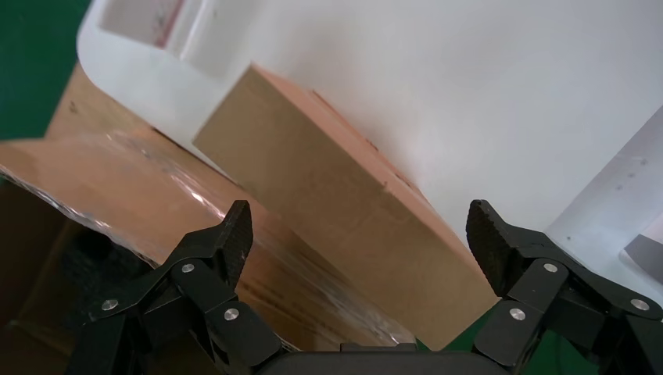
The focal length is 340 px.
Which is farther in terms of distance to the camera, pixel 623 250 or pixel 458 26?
pixel 623 250

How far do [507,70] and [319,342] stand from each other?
0.33 metres

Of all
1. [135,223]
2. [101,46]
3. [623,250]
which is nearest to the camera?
[135,223]

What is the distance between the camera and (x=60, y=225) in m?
0.38

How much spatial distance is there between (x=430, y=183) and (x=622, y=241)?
709 millimetres

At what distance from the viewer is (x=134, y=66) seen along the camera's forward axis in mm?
340

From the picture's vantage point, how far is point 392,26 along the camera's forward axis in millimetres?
343

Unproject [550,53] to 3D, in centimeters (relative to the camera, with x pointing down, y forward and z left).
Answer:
(-14.7, 35.7, -23.1)

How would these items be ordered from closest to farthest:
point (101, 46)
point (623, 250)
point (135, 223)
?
point (135, 223) < point (101, 46) < point (623, 250)

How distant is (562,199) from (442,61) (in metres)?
0.23

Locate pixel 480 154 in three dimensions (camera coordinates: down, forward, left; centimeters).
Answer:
(-4.3, 38.6, -16.8)

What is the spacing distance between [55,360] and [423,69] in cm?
53.2

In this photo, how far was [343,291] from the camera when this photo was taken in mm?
315

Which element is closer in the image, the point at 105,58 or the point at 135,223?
the point at 135,223

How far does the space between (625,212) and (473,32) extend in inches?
28.32

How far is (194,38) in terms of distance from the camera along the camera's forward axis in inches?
13.21

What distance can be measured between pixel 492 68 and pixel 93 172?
1.253 ft

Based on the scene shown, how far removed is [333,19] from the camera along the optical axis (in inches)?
13.34

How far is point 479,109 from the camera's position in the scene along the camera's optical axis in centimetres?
37.1

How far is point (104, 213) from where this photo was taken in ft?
0.73

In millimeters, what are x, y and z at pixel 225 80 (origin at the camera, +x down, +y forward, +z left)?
(-115, 348, 110)

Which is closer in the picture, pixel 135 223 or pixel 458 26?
pixel 135 223

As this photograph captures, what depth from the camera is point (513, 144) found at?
0.39 m
